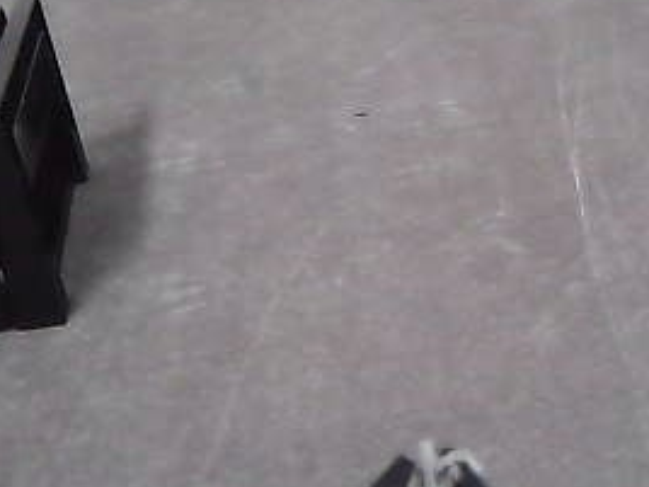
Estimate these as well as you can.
Which of point [153, 88] and point [219, 396] is at the front, depth-wise? Point [219, 396], I think.
I want to know how far point [582, 190] is from the camera. No need to be exact. It's about 0.42 m away.
Which is closer: point [279, 86], point [512, 362]? It's point [512, 362].
